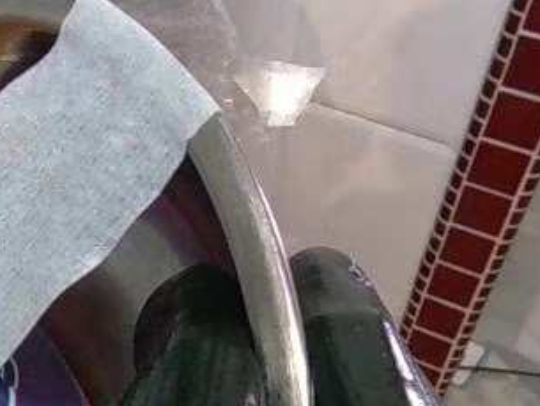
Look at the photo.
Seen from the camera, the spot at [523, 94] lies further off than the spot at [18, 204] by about 52.1 cm.
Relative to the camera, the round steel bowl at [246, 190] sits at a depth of 8.2 cm.
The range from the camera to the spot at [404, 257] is 76.4 cm.
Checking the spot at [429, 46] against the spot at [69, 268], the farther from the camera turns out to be the spot at [429, 46].
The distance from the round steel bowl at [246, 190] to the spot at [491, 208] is 63.5 cm.
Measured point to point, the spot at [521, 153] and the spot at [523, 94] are 5.4 cm apart.
